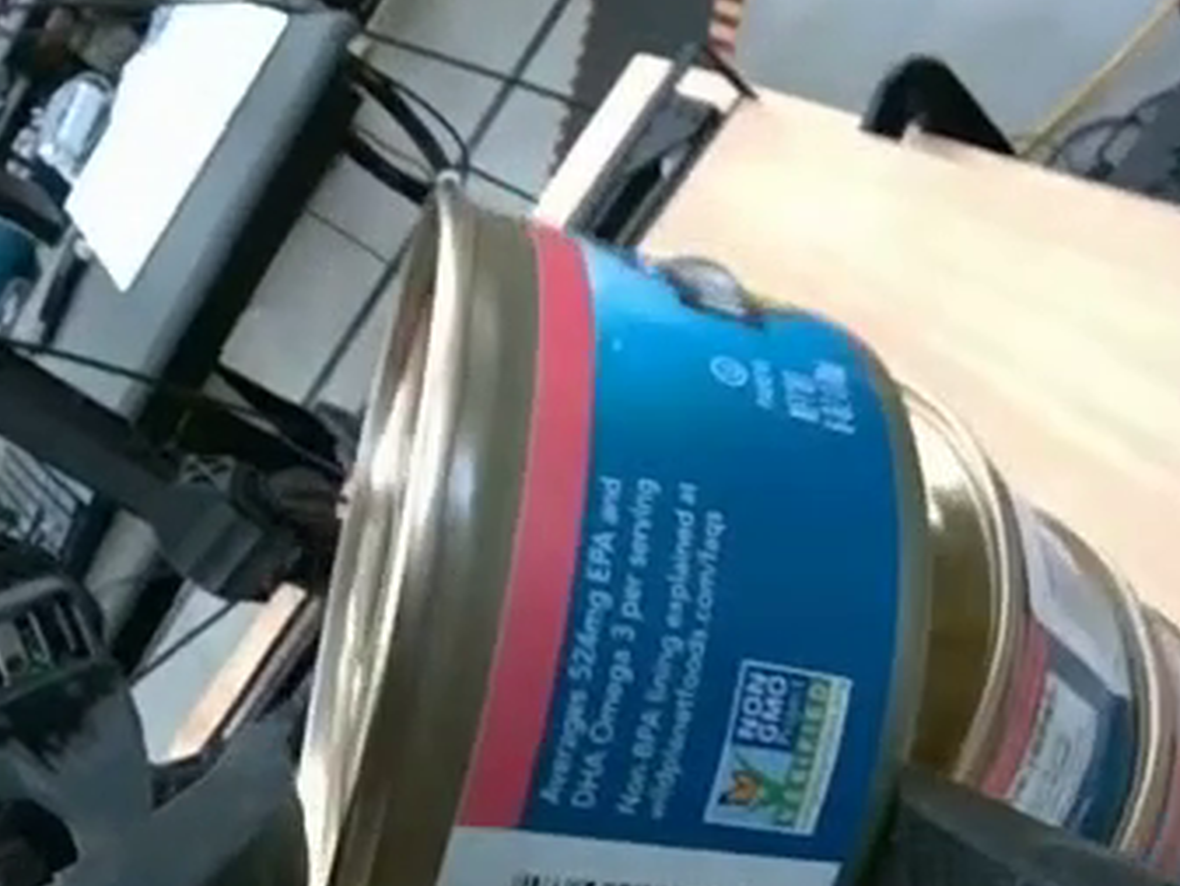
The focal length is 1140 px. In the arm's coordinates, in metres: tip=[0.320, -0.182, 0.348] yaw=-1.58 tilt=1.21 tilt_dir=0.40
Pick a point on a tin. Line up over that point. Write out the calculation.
Tin: pixel (607, 747)
Spot straight below the gripper: below the picture
Error right in the picture ≈ 0.015 m
Error up in the picture ≈ -0.007 m (measured in the arm's xy plane; from this camera angle, the point appears above the landing spot)
Picture right, in the arm's axes = (cos(yaw), sin(yaw)) = (cos(-1.58), sin(-1.58)) = (-0.009, -1.000)
Picture up, in the arm's axes = (-sin(yaw), cos(yaw)) = (1.000, -0.009)
Move = error right × picture right + error up × picture up = 0.015 × (-0.009, -1.000) + (-0.007) × (1.000, -0.009) = (-0.007, -0.015) m
New position = tip + move = (0.320, -0.182) + (-0.007, -0.015) = (0.313, -0.197) m
Distance to move = √((-0.007)² + (-0.015)²) = 0.017 m
Lined up before moving (within 0.02 m)? 0.017 < 0.02, so yes
